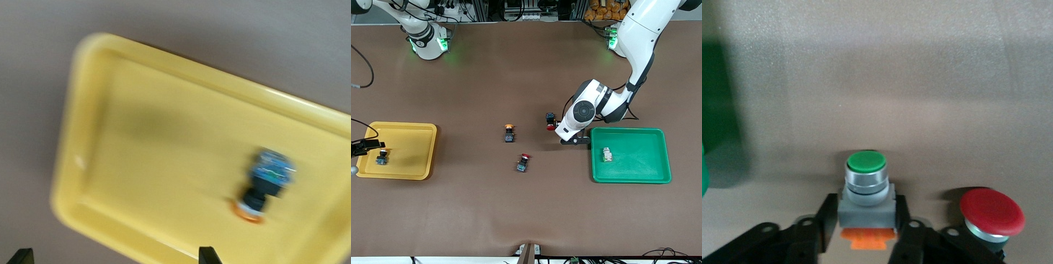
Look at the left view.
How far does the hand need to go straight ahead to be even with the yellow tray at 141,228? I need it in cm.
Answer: about 22.1 cm
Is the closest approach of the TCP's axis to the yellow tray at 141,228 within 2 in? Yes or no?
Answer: no
